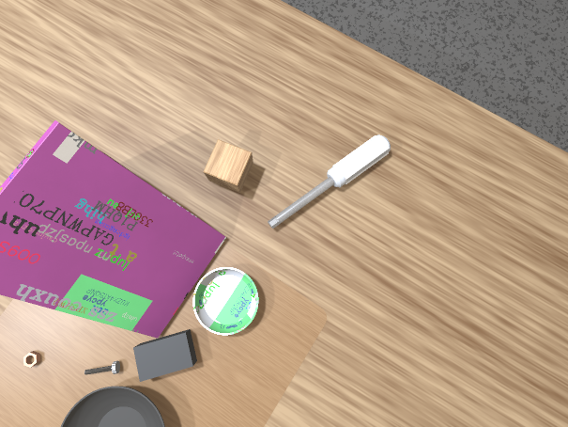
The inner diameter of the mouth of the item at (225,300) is 6.3 cm.
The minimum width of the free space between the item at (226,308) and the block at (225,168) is 8.2 cm.
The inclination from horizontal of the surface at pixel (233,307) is 0 degrees.
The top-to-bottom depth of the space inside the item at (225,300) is 1.4 cm.
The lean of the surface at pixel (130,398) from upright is 54 degrees.
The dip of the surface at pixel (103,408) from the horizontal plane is 30 degrees.
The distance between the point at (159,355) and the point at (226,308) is 7.8 cm.
